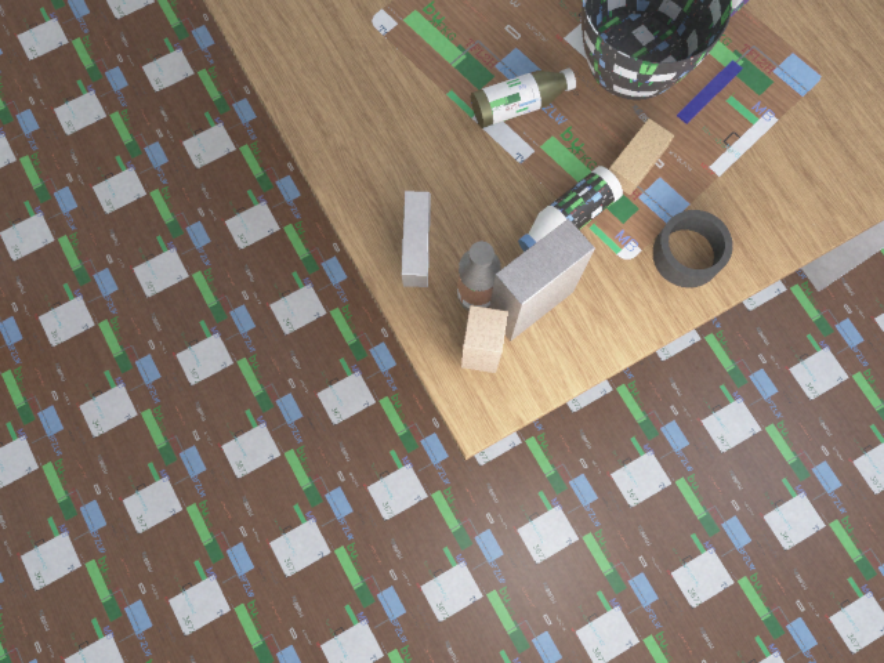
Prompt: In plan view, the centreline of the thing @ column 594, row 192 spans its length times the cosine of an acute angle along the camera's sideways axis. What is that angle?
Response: 39 deg

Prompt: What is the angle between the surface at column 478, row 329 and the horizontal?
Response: 0 deg

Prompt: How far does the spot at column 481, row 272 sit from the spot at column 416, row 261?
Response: 0.131 m

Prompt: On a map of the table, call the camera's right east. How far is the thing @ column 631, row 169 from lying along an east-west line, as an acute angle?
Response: 52 deg

